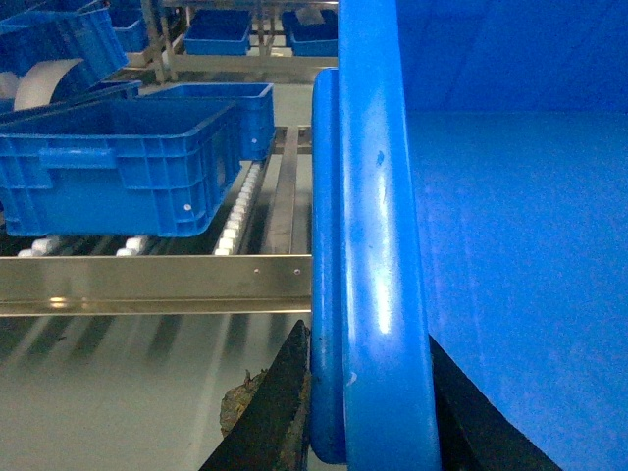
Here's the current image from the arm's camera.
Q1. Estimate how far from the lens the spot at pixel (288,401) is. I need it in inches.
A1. It's roughly 3.0 inches from the lens.

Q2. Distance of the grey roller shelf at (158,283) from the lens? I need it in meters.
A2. Maybe 0.647 meters.

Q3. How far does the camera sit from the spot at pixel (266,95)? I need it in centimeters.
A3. 107.3 centimeters.

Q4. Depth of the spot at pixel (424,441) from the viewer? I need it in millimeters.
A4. 65 millimeters, roughly.

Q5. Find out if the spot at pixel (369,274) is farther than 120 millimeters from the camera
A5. no

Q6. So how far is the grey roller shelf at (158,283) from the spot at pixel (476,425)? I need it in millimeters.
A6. I'd say 653 millimeters.

